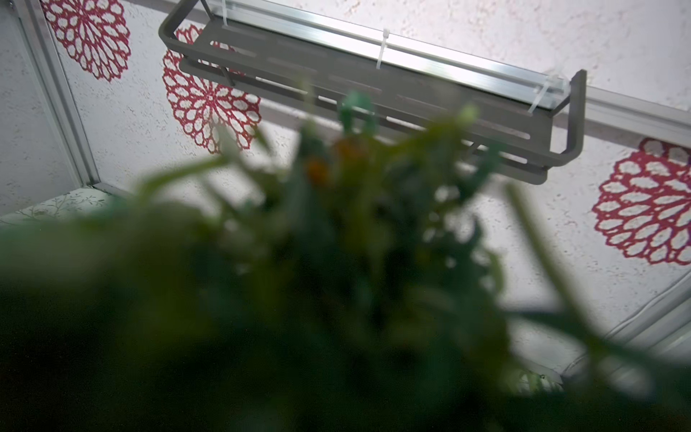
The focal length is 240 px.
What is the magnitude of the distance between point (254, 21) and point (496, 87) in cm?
33.4

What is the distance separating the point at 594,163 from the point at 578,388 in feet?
1.273

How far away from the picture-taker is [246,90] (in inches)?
12.26

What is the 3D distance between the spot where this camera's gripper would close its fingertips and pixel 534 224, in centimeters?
42.4

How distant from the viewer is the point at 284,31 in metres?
0.334

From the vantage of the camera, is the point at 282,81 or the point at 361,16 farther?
the point at 361,16

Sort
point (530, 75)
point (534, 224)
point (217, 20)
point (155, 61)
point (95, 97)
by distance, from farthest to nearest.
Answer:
point (95, 97), point (155, 61), point (534, 224), point (217, 20), point (530, 75)

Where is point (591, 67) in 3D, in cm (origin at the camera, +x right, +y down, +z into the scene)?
(29.5, -15.9, 28.4)

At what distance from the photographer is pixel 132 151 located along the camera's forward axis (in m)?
0.570

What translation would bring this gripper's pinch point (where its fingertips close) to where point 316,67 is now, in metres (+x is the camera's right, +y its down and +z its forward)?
(-0.035, -0.229, 0.225)

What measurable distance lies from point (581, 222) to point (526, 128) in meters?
0.197

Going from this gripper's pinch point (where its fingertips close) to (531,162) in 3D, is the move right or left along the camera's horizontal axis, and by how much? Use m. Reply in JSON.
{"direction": "right", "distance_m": 0.203}

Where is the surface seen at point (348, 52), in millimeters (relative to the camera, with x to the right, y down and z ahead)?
(7, -200, 324)

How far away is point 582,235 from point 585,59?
0.776ft

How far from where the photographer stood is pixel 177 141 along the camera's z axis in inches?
20.45

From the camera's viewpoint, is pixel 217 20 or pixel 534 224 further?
pixel 534 224

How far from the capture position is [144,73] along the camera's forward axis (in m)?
0.470

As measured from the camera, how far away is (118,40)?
453 millimetres

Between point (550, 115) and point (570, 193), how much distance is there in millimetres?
135

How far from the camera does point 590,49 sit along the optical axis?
0.278 metres

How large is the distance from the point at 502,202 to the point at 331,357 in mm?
411

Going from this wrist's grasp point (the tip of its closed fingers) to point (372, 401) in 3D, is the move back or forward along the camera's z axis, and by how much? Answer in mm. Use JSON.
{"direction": "back", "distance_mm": 32}

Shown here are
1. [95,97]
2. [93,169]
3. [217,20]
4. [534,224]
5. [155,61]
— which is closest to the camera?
[217,20]

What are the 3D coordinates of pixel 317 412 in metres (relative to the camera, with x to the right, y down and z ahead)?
(-0.006, 0.047, 0.060)

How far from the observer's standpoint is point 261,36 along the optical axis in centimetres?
34.0

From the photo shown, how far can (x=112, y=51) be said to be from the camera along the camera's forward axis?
46.7 centimetres
